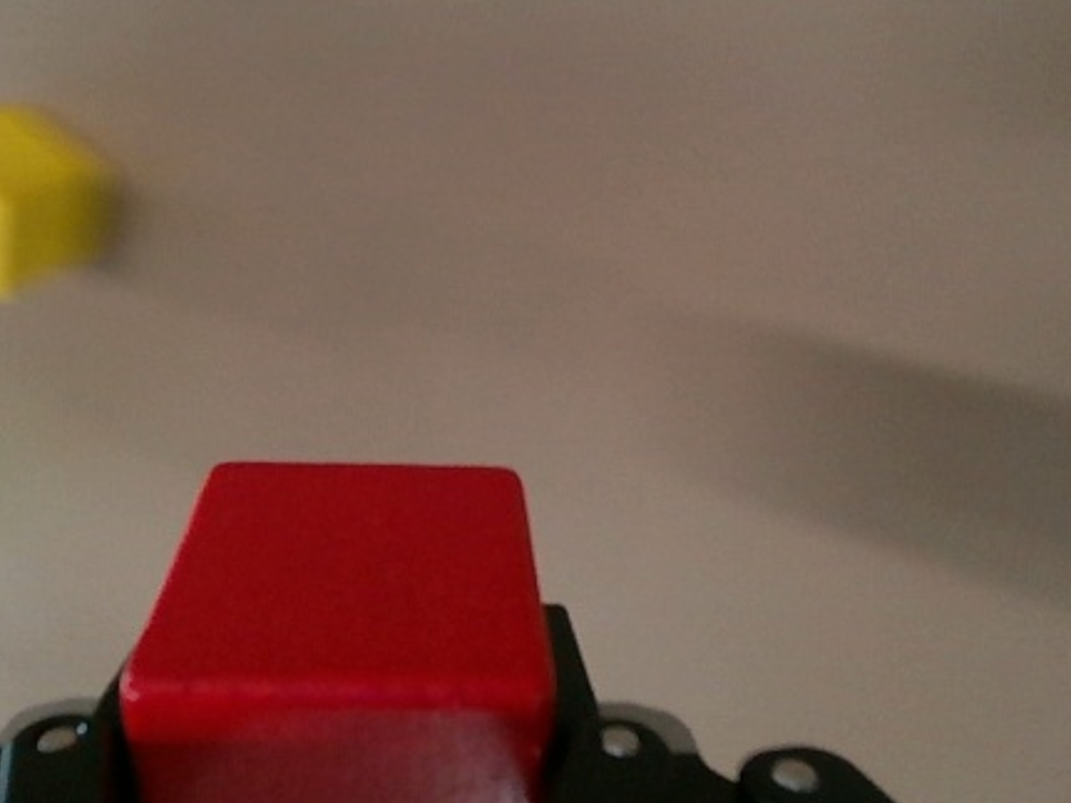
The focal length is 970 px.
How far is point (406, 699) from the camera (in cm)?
10.9
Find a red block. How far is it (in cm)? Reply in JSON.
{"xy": [341, 669], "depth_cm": 11.1}
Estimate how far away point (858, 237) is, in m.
0.23
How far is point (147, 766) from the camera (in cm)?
11.3
